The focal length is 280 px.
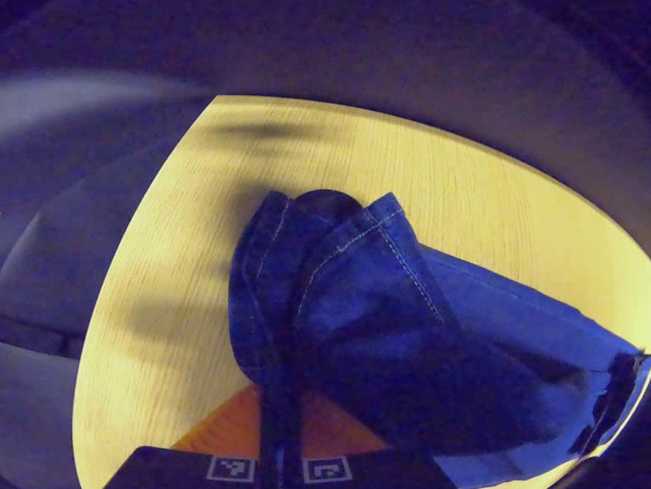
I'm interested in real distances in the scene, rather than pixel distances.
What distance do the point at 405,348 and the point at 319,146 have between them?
0.551 feet

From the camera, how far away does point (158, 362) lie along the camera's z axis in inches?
5.23

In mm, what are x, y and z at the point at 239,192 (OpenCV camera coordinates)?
(-59, -43, 181)

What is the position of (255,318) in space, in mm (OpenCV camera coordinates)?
(-39, 47, 144)

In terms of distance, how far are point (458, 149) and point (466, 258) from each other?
111mm

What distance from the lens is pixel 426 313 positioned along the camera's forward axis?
15.0cm

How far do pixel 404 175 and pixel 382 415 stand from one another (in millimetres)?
180

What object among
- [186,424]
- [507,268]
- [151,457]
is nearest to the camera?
[151,457]

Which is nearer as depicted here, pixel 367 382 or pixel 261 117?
pixel 367 382

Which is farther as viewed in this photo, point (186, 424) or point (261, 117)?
point (261, 117)

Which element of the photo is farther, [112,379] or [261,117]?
[261,117]

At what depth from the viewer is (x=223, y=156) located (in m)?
0.191

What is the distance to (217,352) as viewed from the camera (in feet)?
0.458

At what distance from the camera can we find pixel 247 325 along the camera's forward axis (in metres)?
0.142

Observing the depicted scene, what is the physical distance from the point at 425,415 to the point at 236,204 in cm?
19.5

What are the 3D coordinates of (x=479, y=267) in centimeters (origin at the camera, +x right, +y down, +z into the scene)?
(10.4, 1.4, 16.1)

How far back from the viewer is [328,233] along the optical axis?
164mm

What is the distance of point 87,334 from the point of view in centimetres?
13.3

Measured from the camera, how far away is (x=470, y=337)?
144 mm

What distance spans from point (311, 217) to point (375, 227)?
0.132ft

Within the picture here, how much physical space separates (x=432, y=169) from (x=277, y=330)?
6.83 inches

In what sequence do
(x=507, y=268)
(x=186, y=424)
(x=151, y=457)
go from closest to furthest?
(x=151, y=457) → (x=186, y=424) → (x=507, y=268)

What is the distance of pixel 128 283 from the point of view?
0.497ft
